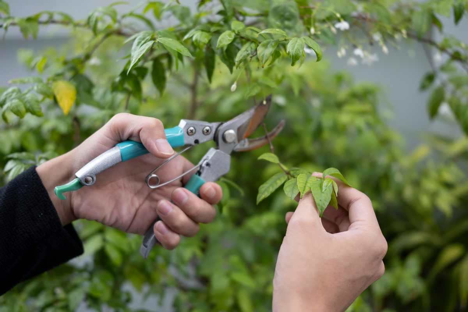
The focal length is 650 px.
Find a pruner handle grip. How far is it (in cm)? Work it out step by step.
Location: (114, 159)
Edges: (54, 189), (182, 128)
Size in pixels = √((182 − 54)² + (189 − 128)²) = 142 px
Actual size ≈ 11.2 cm
Distance = focal length × actual size / size in pixels = 650 × 11.2 / 142 = 51.3 cm
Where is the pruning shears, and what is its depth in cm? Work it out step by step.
Location: (187, 138)
Edges: (58, 196), (282, 121)
Size in pixels = √((282 − 58)² + (196 − 121)²) = 236 px
Actual size ≈ 21.1 cm
Distance = focal length × actual size / size in pixels = 650 × 21.1 / 236 = 58.1 cm
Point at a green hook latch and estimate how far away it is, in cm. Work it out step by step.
Location: (68, 188)
Edges: (55, 194), (80, 182)
Size in pixels = √((80 − 55)² + (194 − 182)²) = 28 px
Actual size ≈ 2.1 cm
Distance = focal length × actual size / size in pixels = 650 × 2.1 / 28 = 48.8 cm
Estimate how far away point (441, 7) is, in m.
0.617
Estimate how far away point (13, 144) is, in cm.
68.8
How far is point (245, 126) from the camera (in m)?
0.584
